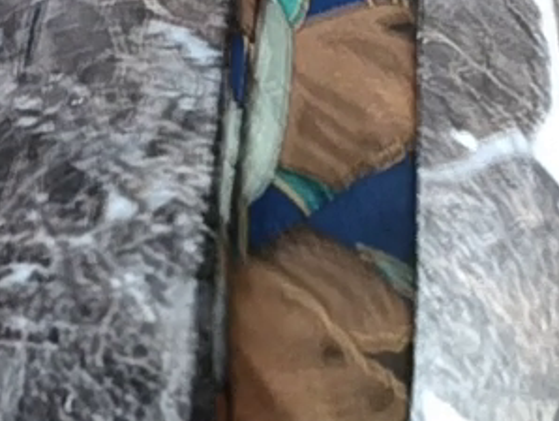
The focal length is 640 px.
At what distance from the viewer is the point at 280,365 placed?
10.4 centimetres

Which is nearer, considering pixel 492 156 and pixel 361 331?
pixel 361 331

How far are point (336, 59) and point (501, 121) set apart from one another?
0.127 feet

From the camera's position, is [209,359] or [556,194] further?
[556,194]

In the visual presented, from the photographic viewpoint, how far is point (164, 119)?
0.121 metres

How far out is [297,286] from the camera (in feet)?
0.361

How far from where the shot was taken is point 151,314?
0.354 ft

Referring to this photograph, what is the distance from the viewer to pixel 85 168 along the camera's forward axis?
0.115 metres

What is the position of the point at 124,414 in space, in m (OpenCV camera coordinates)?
(-0.026, 0.033, 0.101)

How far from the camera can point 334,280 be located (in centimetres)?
11.1

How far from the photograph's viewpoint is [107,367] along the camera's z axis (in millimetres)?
103

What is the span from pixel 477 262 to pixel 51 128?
0.281 feet

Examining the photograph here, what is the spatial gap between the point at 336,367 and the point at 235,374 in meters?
0.017

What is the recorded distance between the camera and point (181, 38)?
0.418 ft

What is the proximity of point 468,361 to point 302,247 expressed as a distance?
38 mm

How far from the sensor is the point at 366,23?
0.433ft

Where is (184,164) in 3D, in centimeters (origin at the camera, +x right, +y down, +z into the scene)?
(-1.7, -0.9, 11.8)

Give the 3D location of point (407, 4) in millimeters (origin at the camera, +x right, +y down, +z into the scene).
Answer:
(29, -47, 139)

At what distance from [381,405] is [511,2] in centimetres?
10.3

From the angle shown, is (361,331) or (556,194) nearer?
(361,331)

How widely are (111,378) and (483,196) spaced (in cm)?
8.0
